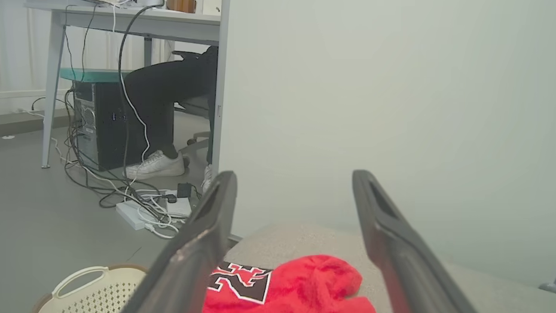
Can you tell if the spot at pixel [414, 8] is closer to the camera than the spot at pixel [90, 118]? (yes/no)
Yes
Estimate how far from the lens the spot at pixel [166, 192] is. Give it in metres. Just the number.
1.43
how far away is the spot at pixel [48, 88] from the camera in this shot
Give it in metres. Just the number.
1.45
